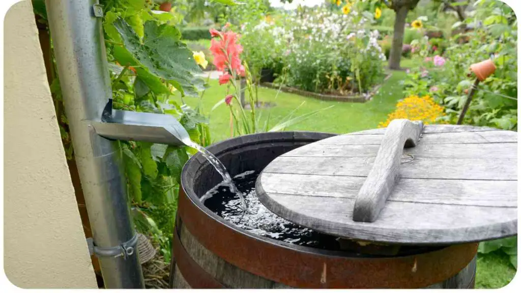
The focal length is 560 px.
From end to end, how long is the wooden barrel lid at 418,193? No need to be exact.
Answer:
Approximately 20 inches
